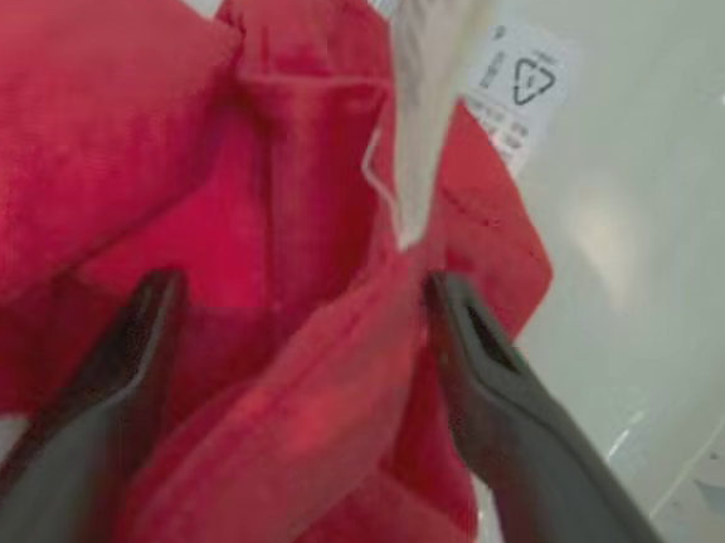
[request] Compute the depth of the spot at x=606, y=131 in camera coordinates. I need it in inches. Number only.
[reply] 5.5
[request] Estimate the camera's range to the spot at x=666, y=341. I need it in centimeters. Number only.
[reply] 15.2
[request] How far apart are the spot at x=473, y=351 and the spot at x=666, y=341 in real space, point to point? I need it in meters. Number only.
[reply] 0.082
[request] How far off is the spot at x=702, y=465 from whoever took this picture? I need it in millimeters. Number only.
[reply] 155
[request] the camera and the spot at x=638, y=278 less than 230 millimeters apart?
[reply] yes
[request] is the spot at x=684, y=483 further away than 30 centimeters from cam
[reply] no
